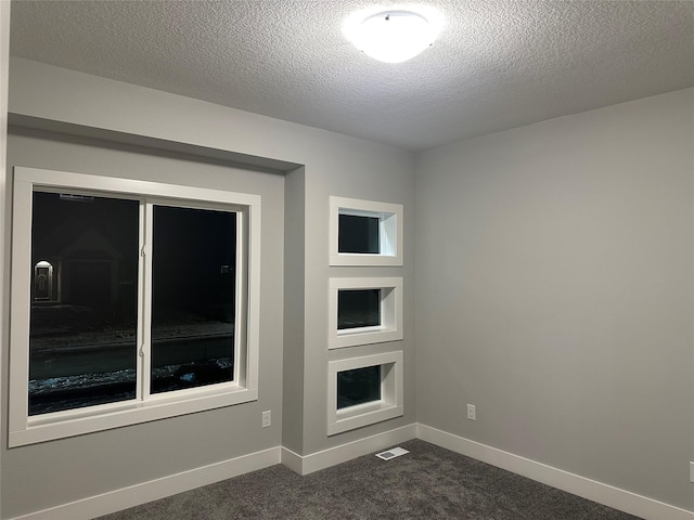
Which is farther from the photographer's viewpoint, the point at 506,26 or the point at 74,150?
the point at 74,150

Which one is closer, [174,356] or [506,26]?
[506,26]

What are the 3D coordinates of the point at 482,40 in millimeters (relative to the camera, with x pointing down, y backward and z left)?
(-1014, -2188, -624)

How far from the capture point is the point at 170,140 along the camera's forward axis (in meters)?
2.88

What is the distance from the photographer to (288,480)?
3316mm

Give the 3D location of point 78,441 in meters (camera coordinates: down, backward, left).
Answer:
(1.06, -2.77, 1.57)

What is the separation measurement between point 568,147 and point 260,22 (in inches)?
87.9

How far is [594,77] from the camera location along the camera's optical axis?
257 centimetres

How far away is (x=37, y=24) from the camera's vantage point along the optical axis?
81.2 inches

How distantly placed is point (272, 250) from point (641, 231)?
249 cm

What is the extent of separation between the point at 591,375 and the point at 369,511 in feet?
5.47

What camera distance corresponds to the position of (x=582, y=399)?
3.12 meters

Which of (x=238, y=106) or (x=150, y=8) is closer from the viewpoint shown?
(x=150, y=8)

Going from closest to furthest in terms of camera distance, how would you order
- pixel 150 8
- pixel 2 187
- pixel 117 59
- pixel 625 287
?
pixel 2 187 → pixel 150 8 → pixel 117 59 → pixel 625 287

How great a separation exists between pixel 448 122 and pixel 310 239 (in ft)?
4.29

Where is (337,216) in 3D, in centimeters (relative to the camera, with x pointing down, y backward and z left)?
(-34, -368, 7)

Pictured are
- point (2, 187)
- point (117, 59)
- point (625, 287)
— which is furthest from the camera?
point (625, 287)

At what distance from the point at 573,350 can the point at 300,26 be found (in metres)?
2.62

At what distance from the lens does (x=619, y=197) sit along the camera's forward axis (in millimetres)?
2977

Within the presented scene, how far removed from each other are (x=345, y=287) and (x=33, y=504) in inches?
92.0

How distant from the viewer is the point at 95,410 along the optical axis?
2.94m

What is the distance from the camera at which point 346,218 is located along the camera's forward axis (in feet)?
13.1

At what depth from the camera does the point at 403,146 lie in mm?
4082
